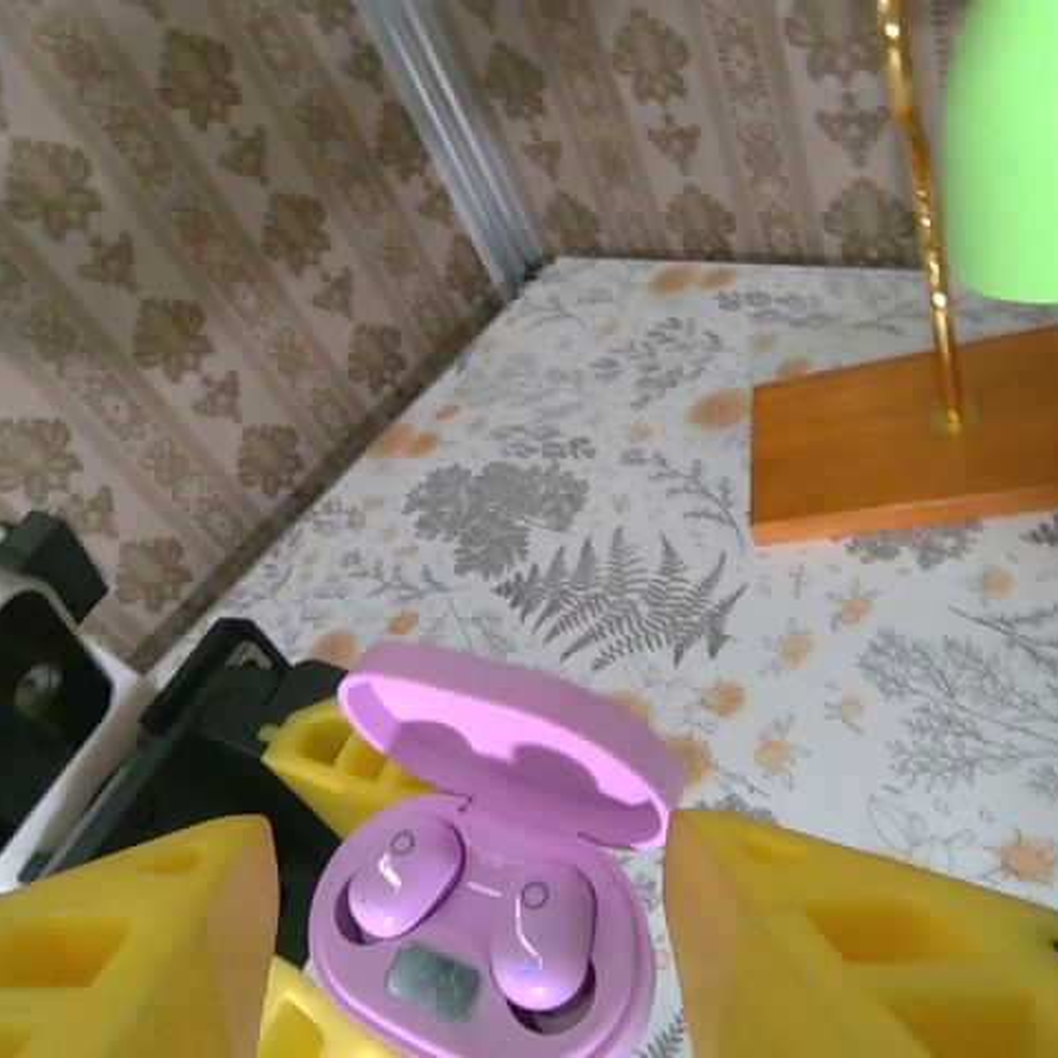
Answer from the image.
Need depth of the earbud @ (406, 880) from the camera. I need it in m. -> roughly 0.139 m
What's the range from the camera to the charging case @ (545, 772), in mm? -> roughly 148 mm
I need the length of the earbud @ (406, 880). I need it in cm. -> roughly 2.2 cm
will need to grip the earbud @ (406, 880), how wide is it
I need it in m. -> roughly 0.013 m
